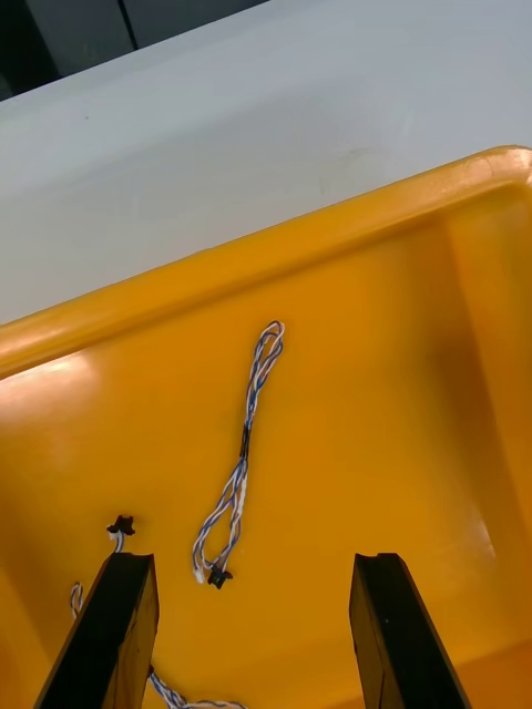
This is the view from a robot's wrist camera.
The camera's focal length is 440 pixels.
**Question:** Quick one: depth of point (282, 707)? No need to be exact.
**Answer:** about 27 centimetres

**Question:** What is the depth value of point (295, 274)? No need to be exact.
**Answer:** about 24 centimetres

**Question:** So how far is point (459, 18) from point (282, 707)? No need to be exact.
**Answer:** about 41 centimetres

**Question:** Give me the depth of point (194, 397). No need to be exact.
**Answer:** about 24 centimetres

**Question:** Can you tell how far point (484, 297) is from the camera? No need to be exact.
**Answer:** about 24 centimetres

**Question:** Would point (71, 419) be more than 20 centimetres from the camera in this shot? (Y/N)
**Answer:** Y

